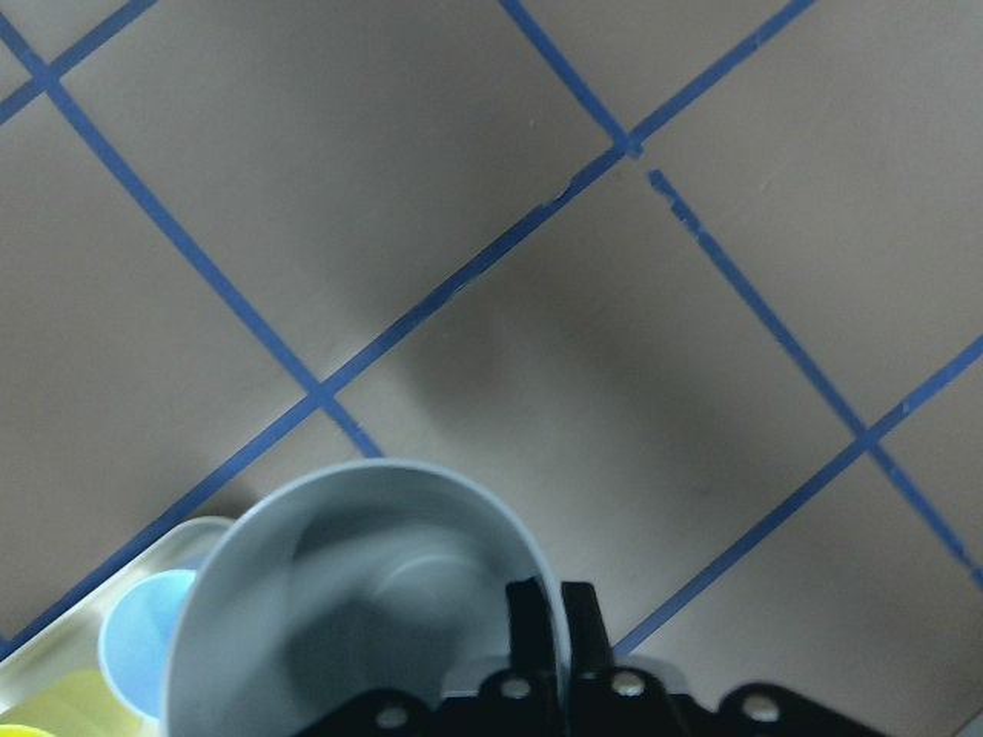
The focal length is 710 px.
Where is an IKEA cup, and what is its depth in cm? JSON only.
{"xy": [360, 582], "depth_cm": 21.0}
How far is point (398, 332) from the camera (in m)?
0.41
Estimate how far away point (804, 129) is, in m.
0.43
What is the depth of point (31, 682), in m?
0.39
